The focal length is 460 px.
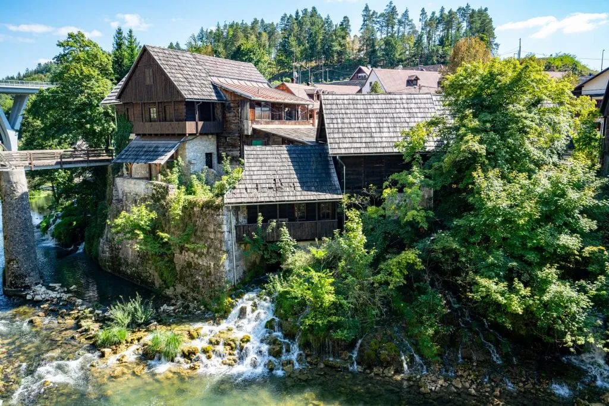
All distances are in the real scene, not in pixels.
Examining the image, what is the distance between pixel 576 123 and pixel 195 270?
61.8ft

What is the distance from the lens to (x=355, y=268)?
17844 mm

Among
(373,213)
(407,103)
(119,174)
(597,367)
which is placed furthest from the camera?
(119,174)

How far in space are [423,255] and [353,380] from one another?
555 centimetres

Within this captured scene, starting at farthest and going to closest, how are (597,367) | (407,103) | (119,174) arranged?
(119,174)
(407,103)
(597,367)

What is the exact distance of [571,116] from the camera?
21562 millimetres

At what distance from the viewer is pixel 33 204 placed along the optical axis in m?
47.9

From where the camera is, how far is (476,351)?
16.6 meters

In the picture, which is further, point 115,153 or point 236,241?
point 115,153

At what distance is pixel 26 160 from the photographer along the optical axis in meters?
26.6

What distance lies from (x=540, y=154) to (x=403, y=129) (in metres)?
6.63

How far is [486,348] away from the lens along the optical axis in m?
16.8

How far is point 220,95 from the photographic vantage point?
28422mm

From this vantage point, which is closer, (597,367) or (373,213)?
(597,367)

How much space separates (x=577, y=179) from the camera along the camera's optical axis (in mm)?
16234

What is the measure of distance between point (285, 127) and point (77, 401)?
63.8 ft

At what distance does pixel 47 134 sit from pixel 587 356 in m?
33.2

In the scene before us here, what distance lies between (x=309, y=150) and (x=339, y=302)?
27.4ft

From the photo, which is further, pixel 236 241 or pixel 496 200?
pixel 236 241

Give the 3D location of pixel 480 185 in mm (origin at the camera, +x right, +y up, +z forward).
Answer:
(6308, 638, 16406)

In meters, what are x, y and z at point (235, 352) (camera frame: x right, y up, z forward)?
(-2.65, -5.72, 17.56)

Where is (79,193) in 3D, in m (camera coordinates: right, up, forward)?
(-15.77, 0.67, 32.22)

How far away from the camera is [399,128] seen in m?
22.6
